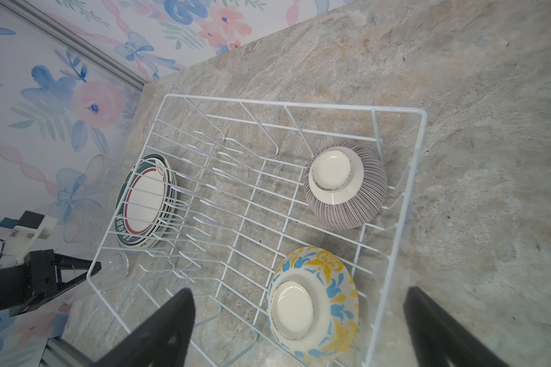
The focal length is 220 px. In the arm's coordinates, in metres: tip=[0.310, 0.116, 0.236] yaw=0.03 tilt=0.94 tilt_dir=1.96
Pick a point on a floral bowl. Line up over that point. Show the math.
Floral bowl: pixel (313, 296)
Spot straight below the gripper: (374, 280)
Offset right in the image ≈ -0.052 m
Offset up in the image ≈ -0.012 m
Image right, in the arm's axes = (cos(yaw), sin(yaw)) = (cos(0.03), sin(0.03)) = (1.000, 0.030)
Image up, in the arm's axes = (-sin(yaw), cos(yaw)) = (-0.030, 1.000)
Move = offset right · image right + offset up · image up = -0.052 · (1.000, 0.030) + (-0.012) · (-0.030, 1.000) = (-0.052, -0.014) m
New position = tip + move = (0.310, 0.116) + (-0.052, -0.014) = (0.258, 0.102) m
Distance to move = √((-0.052)² + (-0.014)²) = 0.054 m
Lined up before the move (within 0.02 m)? 0.054 ≥ 0.02, so no
